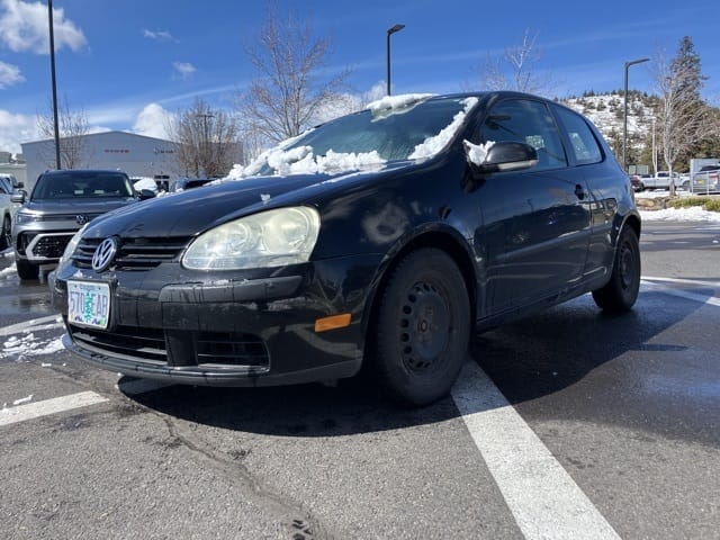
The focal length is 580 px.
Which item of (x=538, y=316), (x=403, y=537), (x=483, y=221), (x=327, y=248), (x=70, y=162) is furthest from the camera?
(x=70, y=162)

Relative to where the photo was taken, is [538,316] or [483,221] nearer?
[483,221]

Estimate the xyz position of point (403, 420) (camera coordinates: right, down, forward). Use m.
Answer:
(0.20, 0.69, 2.67)

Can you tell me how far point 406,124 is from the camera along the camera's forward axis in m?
3.50

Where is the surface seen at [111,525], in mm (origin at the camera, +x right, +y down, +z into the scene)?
(-800, 825, 1863)

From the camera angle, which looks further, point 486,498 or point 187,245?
point 187,245

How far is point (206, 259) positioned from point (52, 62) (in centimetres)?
1843

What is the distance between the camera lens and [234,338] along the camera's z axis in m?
2.31

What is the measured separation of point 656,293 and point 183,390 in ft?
16.0

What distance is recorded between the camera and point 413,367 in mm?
2713

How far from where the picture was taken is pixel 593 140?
4.61m

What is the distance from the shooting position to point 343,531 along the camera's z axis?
183cm

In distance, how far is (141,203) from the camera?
3.08 meters

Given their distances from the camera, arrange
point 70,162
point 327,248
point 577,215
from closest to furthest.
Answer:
point 327,248 < point 577,215 < point 70,162

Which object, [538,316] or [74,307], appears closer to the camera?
[74,307]

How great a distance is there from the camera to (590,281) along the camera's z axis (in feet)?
13.6

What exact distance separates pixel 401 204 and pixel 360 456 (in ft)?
3.60

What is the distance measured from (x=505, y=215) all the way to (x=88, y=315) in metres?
2.15

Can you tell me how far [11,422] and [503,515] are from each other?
2284 mm

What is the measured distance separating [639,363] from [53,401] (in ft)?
11.0

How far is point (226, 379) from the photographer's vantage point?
2.30 metres

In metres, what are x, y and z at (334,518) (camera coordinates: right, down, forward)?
(-0.08, 0.81, 1.90)

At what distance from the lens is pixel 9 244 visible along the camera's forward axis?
44.0ft
